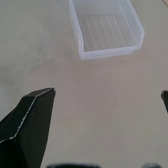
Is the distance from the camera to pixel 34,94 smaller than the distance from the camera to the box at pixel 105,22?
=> Yes
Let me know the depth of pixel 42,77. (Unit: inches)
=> Approximately 9.5 inches
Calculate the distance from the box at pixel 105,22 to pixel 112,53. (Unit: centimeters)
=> Approximately 7.4 centimeters
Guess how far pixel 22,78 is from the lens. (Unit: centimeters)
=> Approximately 23.7 centimeters
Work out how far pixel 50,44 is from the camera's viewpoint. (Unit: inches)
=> Approximately 10.5 inches
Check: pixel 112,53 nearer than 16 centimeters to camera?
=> No
